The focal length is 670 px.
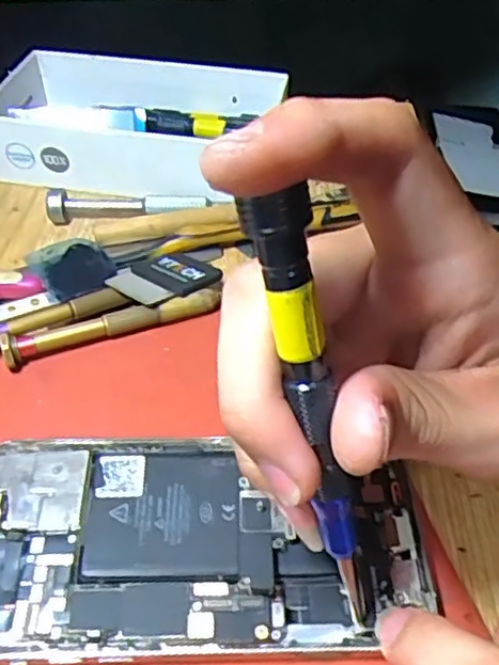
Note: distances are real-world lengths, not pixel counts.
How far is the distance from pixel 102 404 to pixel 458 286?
0.152 meters

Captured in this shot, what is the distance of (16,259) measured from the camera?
0.329m

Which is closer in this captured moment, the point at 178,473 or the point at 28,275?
the point at 178,473

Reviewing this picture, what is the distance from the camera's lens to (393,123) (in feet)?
0.451

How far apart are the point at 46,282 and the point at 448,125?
69.3cm

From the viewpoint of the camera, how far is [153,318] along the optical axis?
0.924 ft

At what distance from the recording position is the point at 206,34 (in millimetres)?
556

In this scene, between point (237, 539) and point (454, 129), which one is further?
point (454, 129)

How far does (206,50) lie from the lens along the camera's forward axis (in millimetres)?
575

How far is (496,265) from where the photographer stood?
161 millimetres

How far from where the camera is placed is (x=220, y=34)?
0.555 metres

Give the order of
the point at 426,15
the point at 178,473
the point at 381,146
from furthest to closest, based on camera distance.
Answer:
the point at 426,15 → the point at 178,473 → the point at 381,146

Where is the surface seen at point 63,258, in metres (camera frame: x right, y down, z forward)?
(-0.085, -0.034, 0.307)

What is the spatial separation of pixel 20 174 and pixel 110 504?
216 mm

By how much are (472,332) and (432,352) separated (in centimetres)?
1.3

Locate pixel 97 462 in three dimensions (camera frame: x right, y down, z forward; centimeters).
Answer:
(-5.2, 4.5, 23.4)

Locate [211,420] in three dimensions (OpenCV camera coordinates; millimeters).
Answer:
(-14, 33, 253)

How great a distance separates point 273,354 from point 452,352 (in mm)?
51

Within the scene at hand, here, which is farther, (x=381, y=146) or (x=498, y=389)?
(x=498, y=389)

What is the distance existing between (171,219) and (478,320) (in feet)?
0.641

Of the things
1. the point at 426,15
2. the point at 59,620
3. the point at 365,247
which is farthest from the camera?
the point at 426,15

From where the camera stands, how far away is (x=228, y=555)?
0.213m

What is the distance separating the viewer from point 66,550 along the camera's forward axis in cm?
21.4
